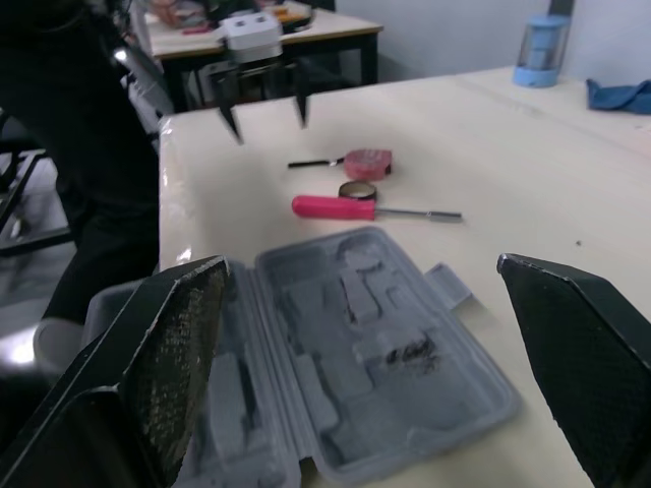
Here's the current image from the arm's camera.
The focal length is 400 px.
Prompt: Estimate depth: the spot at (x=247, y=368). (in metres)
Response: 0.256m

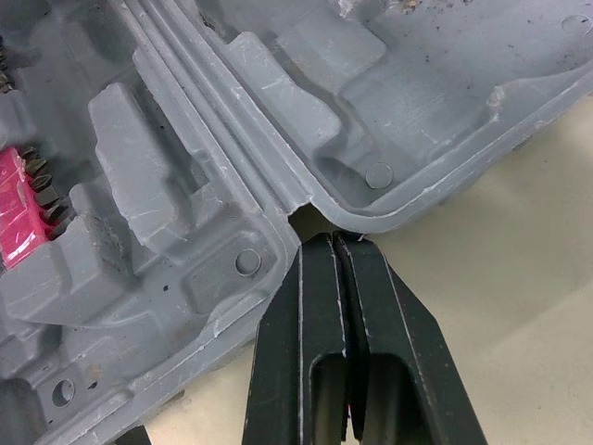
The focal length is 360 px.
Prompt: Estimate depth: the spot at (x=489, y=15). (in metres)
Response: 0.109m

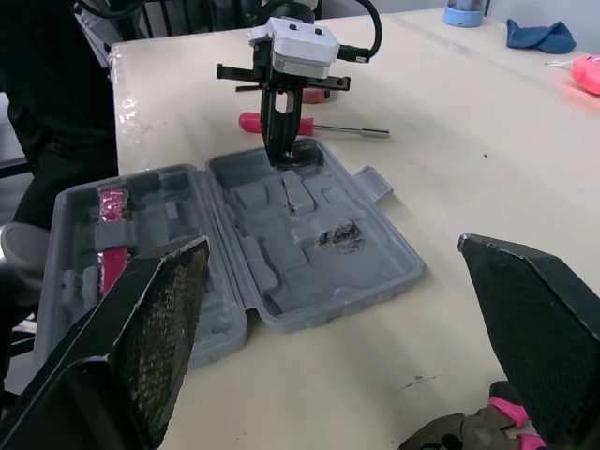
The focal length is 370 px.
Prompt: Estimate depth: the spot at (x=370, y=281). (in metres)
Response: 0.261m

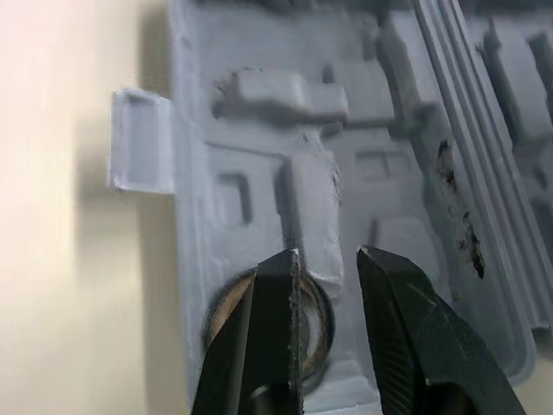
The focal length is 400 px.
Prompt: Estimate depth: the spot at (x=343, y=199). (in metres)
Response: 0.155m

